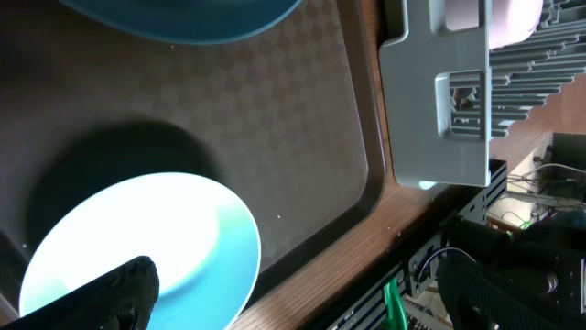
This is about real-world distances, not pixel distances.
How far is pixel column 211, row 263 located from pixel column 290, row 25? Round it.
19 centimetres

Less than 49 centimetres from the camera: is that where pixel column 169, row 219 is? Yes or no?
yes

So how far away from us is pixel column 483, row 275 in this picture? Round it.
8 centimetres

